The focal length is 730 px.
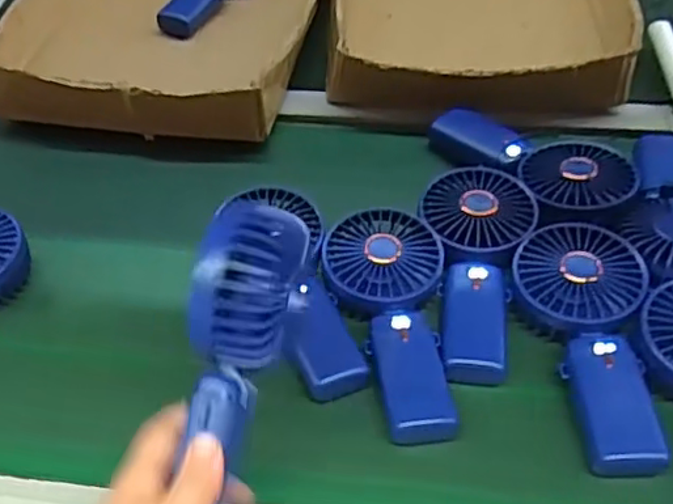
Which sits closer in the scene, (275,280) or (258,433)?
(275,280)

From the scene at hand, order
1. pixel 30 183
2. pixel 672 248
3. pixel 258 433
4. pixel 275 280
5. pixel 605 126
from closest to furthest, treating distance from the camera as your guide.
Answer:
pixel 275 280
pixel 258 433
pixel 672 248
pixel 605 126
pixel 30 183

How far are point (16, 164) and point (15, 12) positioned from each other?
0.707 feet

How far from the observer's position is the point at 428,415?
47.9cm

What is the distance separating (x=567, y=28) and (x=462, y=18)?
106mm

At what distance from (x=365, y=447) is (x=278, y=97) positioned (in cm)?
34.4

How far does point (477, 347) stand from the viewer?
0.52 m

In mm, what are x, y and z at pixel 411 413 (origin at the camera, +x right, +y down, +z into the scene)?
(48, 105, 479)

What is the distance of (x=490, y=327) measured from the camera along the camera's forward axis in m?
0.53

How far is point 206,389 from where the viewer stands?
35.7 cm

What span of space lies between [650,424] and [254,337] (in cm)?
26.6

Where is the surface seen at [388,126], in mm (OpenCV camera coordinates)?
(45, -116, 706)

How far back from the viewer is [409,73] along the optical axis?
68.4cm

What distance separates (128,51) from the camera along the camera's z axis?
762mm

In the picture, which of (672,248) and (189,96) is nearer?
(672,248)

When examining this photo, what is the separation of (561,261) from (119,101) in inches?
15.75

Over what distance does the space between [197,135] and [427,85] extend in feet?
0.69

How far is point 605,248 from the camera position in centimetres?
55.5

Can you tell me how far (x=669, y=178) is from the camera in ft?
2.08

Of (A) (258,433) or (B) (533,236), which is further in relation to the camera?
(B) (533,236)

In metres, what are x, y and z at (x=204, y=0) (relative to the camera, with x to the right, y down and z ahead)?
(-0.145, -0.273, 0.809)

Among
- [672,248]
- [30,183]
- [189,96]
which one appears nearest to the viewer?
[672,248]

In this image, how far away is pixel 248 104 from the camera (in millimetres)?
658
